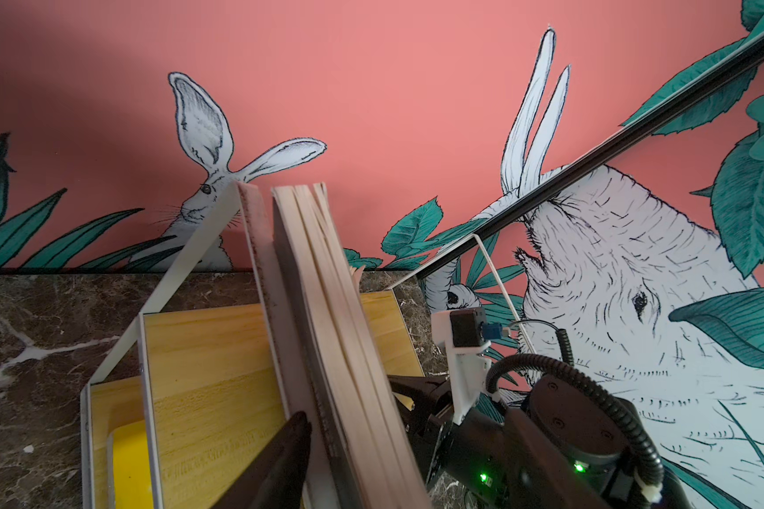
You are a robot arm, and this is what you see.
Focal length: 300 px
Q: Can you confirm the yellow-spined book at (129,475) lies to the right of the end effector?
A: no
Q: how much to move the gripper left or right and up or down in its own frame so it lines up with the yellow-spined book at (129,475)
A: You'd move 25.8 cm left and 20.7 cm down.
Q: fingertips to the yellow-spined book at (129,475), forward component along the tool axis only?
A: Around 9.9 cm forward.
